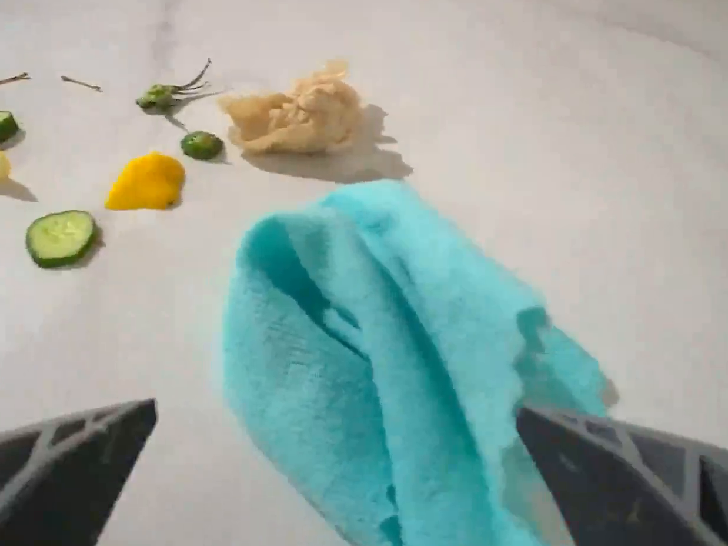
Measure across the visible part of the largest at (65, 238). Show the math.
Physical size: about 2.9 cm
Endpoints: (25, 245), (100, 233)
Size in the image = sqrt((100 - 25)^2 + (245 - 233)^2) = 76 px
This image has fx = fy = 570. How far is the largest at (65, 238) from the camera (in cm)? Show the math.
Depth = focal length * physical size / size in the image = 570 * 2.9 / 76 = 21.8 cm
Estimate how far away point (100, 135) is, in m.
0.283
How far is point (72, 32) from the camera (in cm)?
37.1
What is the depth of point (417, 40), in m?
0.402
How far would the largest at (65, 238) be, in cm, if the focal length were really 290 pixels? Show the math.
Depth = focal length * physical size / size in the image = 290 * 2.9 / 76 = 11.1 cm
